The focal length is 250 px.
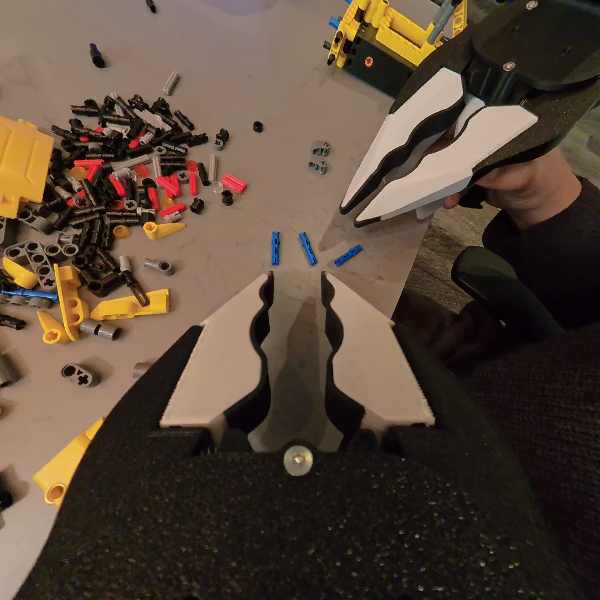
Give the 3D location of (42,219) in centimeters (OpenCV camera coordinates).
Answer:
(-14.2, -4.4, 13.9)

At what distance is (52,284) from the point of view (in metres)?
0.134

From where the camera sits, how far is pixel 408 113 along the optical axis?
15.3cm

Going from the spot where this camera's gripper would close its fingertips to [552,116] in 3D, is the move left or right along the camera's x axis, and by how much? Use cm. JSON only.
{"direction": "right", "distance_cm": 12.9}

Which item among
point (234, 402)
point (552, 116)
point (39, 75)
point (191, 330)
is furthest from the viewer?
point (39, 75)

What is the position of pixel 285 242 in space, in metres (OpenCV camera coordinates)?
(-0.010, -0.040, 0.177)

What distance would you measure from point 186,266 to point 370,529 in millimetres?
153

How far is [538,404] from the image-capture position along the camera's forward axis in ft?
0.507

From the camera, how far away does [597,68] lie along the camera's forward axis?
0.403ft

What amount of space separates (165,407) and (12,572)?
0.121 metres

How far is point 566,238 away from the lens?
212mm

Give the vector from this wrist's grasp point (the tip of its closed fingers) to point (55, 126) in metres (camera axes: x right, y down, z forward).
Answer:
(-0.155, -0.096, 0.008)

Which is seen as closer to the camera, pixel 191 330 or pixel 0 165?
pixel 191 330

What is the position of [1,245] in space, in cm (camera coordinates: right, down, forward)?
(-15.7, -2.9, 13.2)

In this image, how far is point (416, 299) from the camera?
0.356 m

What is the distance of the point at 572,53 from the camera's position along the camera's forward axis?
12.8cm

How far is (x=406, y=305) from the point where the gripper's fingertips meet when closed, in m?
0.234

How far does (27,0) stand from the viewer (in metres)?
0.193

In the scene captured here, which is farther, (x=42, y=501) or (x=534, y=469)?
(x=534, y=469)

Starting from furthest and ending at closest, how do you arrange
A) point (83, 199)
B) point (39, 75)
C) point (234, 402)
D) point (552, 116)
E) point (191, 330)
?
1. point (39, 75)
2. point (83, 199)
3. point (552, 116)
4. point (191, 330)
5. point (234, 402)

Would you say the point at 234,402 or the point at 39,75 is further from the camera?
the point at 39,75

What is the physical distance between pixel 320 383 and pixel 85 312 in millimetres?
134

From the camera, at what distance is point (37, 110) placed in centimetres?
16.7

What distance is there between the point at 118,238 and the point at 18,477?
4.88 inches

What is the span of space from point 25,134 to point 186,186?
0.087m

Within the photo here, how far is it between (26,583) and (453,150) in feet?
0.679

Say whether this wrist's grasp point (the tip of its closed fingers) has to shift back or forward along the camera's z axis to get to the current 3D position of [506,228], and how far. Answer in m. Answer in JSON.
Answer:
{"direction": "forward", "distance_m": 0.099}
